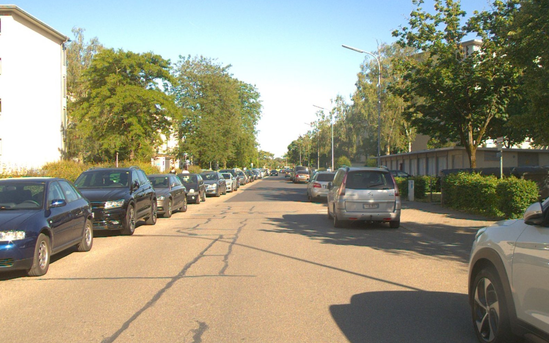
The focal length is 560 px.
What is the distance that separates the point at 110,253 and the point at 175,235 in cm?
294

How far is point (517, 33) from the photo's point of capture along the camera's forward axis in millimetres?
18216

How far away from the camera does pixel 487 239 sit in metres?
5.01

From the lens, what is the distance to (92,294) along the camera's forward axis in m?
6.84

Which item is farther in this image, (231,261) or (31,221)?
(231,261)

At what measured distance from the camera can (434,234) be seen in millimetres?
13415

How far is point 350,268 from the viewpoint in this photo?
8653 millimetres

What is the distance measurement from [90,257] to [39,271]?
5.95ft

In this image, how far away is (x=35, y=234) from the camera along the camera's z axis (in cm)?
797

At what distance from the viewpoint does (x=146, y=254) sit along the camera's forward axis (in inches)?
398

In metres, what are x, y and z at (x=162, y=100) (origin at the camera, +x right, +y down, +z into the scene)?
(-8.45, -5.14, 42.06)

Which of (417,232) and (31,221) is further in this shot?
(417,232)

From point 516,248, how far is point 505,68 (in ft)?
80.8

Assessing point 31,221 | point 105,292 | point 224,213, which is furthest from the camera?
point 224,213

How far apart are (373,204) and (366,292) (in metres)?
7.92

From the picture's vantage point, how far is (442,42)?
31.1m

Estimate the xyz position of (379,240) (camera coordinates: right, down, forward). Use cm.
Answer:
(229, 144, 1218)

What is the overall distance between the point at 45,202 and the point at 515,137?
4330 cm

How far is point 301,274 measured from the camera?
8060 millimetres

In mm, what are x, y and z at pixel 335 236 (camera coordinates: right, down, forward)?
(1418, 1439, 13054)

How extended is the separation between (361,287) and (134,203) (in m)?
8.04

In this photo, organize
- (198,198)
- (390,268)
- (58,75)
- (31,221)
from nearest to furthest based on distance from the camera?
(31,221), (390,268), (198,198), (58,75)
